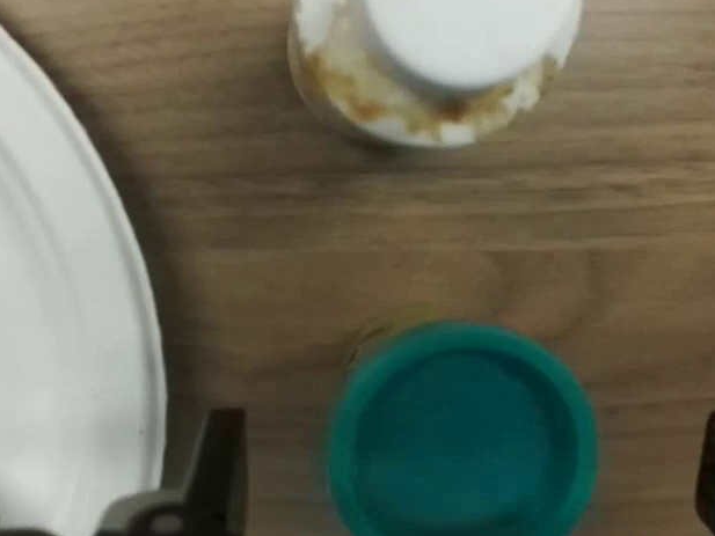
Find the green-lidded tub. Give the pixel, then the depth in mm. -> column 461, row 453, 162 mm
